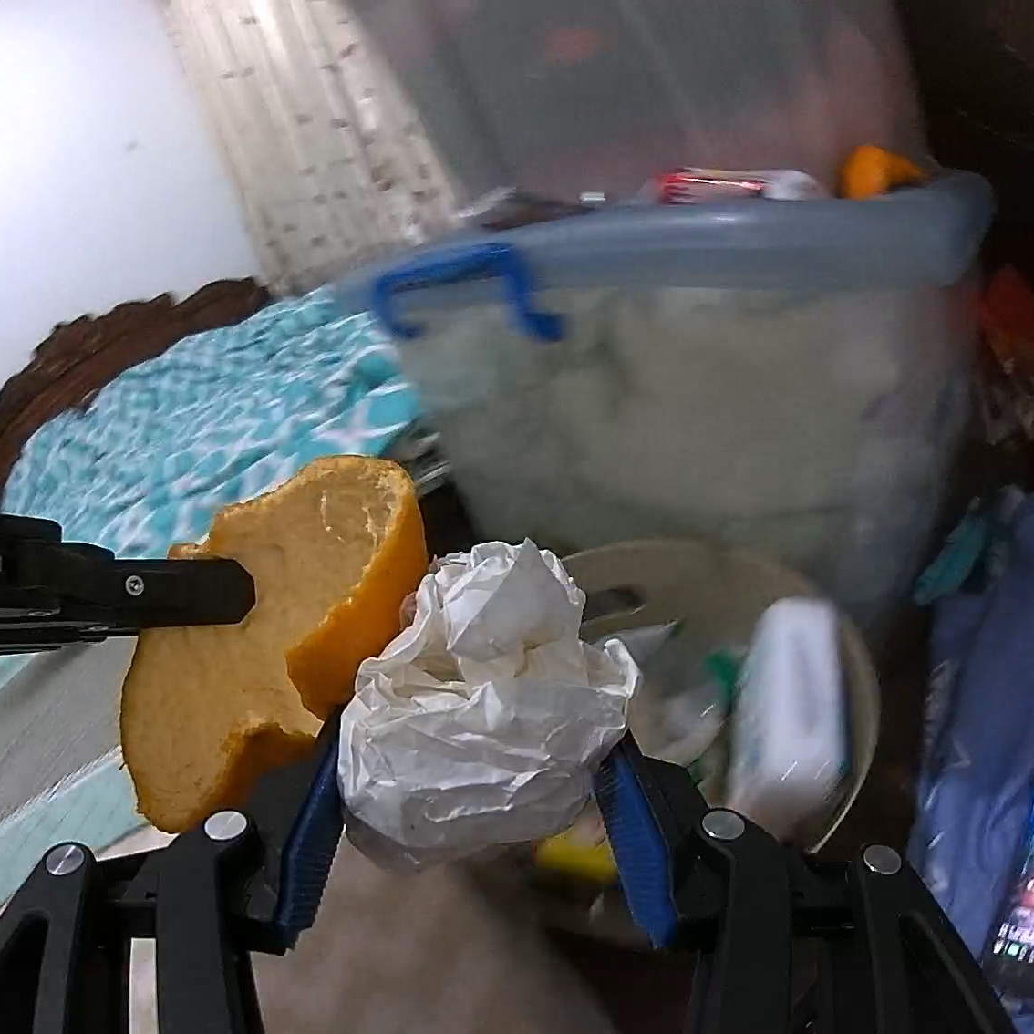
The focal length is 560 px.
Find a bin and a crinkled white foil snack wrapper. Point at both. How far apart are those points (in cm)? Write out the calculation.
Bin: at (743, 372), depth ≈ 21.0 cm
Crinkled white foil snack wrapper: at (480, 726), depth ≈ 9.5 cm
Difference in the image plane ≈ 16.4 cm
Depth difference = 21.0 - 9.5 = 11.5 cm
Distance = √(difference in the image plane² + depth difference²) = √(16.4² + 11.5²) = 20.0 cm
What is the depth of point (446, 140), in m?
0.32
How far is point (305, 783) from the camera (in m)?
0.09
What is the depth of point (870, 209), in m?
0.12
